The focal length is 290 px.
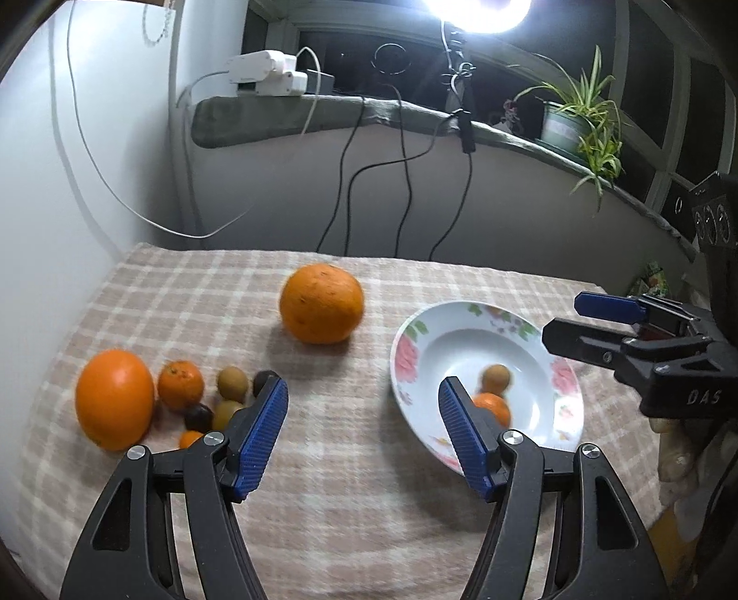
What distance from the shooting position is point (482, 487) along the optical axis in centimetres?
6.4

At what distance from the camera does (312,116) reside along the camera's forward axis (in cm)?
35.3

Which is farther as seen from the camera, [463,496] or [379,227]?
[379,227]

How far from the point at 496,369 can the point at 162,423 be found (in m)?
0.260

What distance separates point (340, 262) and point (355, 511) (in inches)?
10.64

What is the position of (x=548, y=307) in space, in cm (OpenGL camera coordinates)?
(25.0, -0.8, -34.0)

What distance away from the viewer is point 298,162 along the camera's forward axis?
400 millimetres

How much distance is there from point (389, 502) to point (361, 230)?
1.370 feet

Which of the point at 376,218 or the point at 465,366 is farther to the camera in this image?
the point at 376,218

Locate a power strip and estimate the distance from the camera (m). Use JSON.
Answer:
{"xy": [267, 78], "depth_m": 0.296}

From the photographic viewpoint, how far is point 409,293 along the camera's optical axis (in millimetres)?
316

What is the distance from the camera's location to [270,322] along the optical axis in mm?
253

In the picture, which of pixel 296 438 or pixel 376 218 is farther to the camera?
pixel 376 218

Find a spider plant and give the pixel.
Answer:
(583, 124)

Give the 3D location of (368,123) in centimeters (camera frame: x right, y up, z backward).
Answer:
(0.0, 25.6, -35.9)

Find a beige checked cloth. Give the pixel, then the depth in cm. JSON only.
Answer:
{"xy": [369, 510], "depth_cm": 14.1}

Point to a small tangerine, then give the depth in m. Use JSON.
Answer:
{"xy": [181, 384], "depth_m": 0.160}

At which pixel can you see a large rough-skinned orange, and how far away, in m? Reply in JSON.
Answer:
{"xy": [321, 303], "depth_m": 0.211}

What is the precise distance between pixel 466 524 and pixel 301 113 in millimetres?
498

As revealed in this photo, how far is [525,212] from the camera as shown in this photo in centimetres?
46.4

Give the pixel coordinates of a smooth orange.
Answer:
[114,405]

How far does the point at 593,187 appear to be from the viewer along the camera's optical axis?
1.368ft

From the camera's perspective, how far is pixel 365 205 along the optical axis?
0.454m
